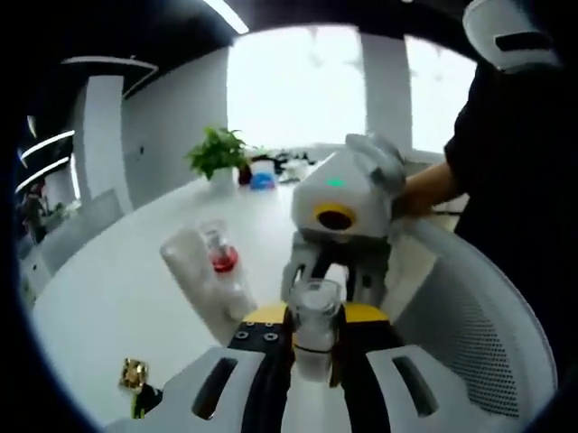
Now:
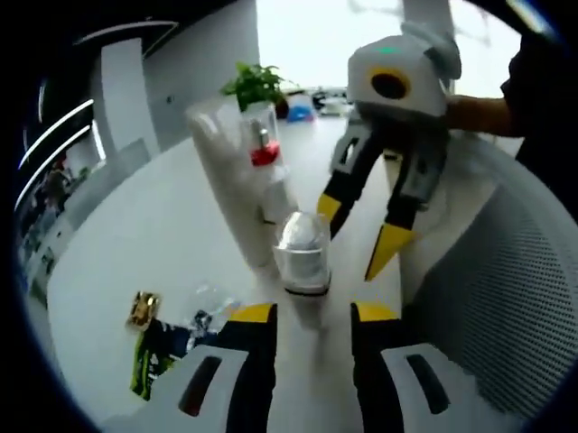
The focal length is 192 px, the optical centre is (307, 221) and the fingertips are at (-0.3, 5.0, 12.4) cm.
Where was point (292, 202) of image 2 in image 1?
[251, 301]
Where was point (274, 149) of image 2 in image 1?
[234, 256]
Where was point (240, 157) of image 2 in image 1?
[206, 270]
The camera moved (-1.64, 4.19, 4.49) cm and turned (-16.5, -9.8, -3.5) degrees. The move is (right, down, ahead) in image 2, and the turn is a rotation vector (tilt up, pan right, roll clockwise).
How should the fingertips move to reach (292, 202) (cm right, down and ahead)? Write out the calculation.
Same point in image 1: (251, 301)
Lens distortion: too large to triangulate
Depth by eye ≈ 15.5 cm
Right of the camera = (x - centre x) * depth / focal length = (292 - 307) * 15.5 / 192 = -1.2 cm
Down from the camera = (y - centre y) * depth / focal length = (202 - 221) * 15.5 / 192 = -1.5 cm
Offset = (right, down, depth) - fingertips = (-1.2, -1.5, 15.5) - (-0.3, 5.0, 12.4) = (-0.9, -6.5, 3.1) cm
Is that point where the fingertips would close? no
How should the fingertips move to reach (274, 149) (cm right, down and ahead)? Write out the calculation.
Same point in image 1: (234, 256)
Lens distortion: too large to triangulate
Depth by eye ≈ 17.0 cm
Right of the camera ≈ -3.2 cm
Down from the camera ≈ -6.9 cm
Offset = (right, down, depth) - fingertips = (-3.2, -6.9, 17.0) - (-0.3, 5.0, 12.4) = (-2.9, -11.9, 4.6) cm
Is that point where the fingertips would close? no
